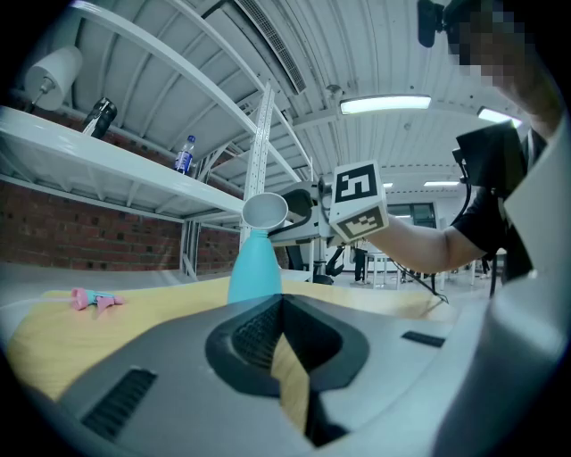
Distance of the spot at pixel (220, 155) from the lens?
about 117.6 cm
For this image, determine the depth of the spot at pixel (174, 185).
about 27.5 cm
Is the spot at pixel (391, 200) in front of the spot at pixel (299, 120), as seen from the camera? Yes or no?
no
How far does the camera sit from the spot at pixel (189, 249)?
about 80.4 cm
